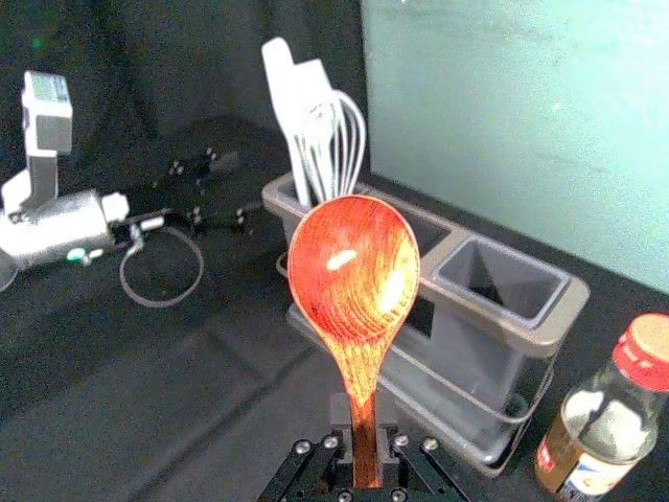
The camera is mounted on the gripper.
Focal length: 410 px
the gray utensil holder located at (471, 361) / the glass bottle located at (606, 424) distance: 3 in
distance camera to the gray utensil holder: 10 in
